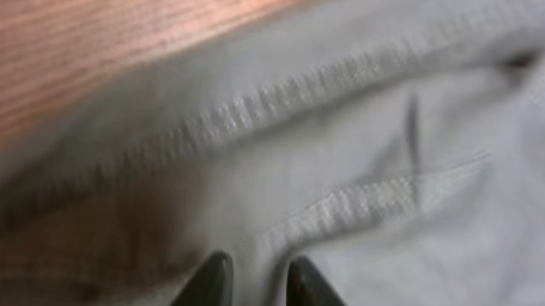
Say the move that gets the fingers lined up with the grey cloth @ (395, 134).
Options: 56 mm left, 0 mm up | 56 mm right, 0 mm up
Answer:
56 mm right, 0 mm up
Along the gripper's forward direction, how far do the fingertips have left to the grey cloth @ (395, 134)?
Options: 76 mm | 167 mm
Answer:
76 mm
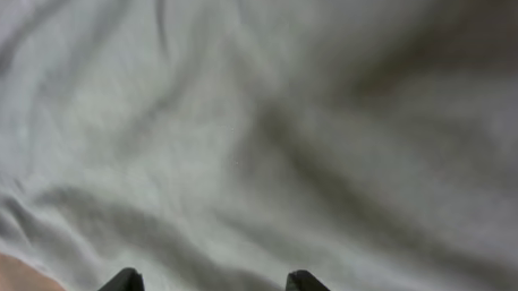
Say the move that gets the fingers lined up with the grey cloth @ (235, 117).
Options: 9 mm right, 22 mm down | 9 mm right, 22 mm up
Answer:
9 mm right, 22 mm up
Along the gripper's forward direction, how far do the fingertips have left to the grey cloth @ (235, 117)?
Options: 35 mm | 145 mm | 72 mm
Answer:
72 mm
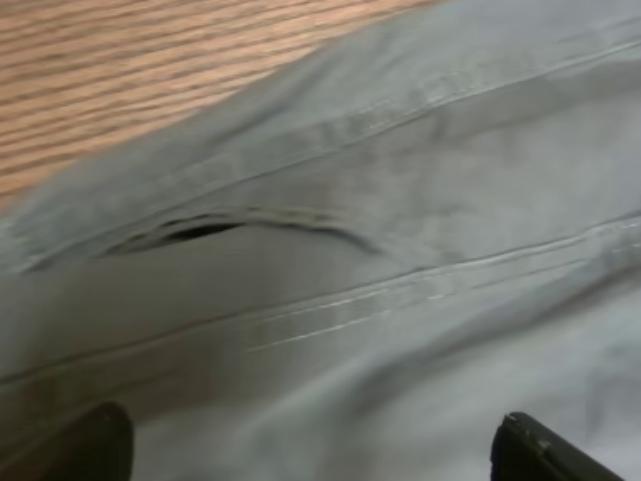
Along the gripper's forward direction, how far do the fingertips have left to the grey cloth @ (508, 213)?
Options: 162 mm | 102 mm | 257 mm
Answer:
102 mm
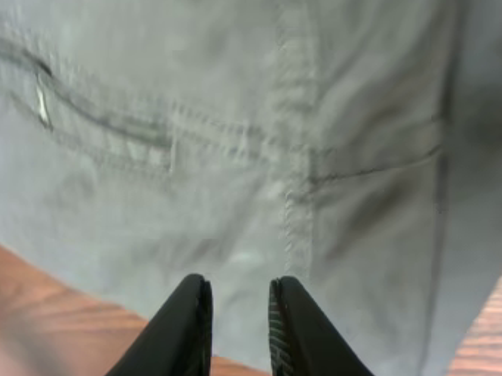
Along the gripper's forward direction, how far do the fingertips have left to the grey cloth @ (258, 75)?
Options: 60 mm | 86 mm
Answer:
86 mm
